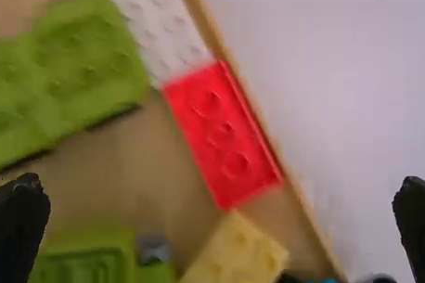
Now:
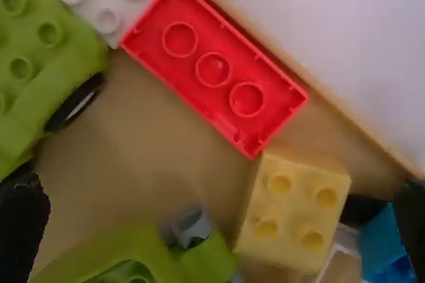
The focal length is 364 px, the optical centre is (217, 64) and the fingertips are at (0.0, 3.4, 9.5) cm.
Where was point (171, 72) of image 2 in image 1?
[189, 123]
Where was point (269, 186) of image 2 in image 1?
[227, 237]
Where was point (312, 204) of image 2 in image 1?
[255, 263]
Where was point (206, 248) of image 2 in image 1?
[157, 272]
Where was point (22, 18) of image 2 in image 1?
[104, 41]
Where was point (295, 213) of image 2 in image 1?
[240, 267]
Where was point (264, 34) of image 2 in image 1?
[267, 124]
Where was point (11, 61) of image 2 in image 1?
[81, 67]
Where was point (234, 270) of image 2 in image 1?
out of view
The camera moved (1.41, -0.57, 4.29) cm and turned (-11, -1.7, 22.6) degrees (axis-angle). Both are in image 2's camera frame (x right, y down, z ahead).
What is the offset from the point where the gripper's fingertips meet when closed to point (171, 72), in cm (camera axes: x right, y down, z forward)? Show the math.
In image 1: (189, 123)
Lens distortion: small
Corrected for the turn = (189, 123) rotated by (11, 1.7, -22.6) degrees = (211, 58)
Shift in x = 211 - 171 = 40 px
Pixels from centre = 211 - 217 = -6 px
Depth = (focal length × move right - pixels from centre × move ahead) / shift = (364 × 1.41 - (-6) × 4.29) / 40 = (513.24 - (-25.74)) / 40 = 538.98 / 40 = 13.5 cm
Right of the camera = (x - centre x) × depth / focal length = (171 - 217) × 13.5 / 364 = -1.7 cm
Down from the camera = (y - centre y) × depth / focal length = (72 - 64) × 13.5 / 364 = 0.3 cm
Offset = (right, down, depth) - fingertips = (-1.7, 0.3, 13.5) - (0.0, 3.4, 9.5) = (-1.7, -3.1, 4.0) cm
Between the fingers? no
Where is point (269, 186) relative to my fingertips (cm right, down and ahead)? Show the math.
In image 1: (227, 237)
Lens distortion: small
Corrected for the turn = (227, 237) rotated by (11, 1.7, -22.6) degrees = (285, 142)
Shift in y = 142 - 186 = -44 px
Pixels from centre = 142 - 64 = 78 px
Depth = (focal length × move down - pixels from centre × move ahead) / shift = (364 × (-0.57) - 78 × 4.29) / (-44) = (-207.48 - 334.62) / (-44) = -542.1 / (-44) = 12.3 cm
Right of the camera = (x - centre x) × depth / focal length = (269 - 217) × 12.3 / 364 = 1.8 cm
Down from the camera = (y - centre y) × depth / focal length = (186 - 64) × 12.3 / 364 = 4.1 cm
Offset = (right, down, depth) - fingertips = (1.8, 4.1, 12.3) - (0.0, 3.4, 9.5) = (1.8, 0.7, 2.8) cm
Between the fingers? no
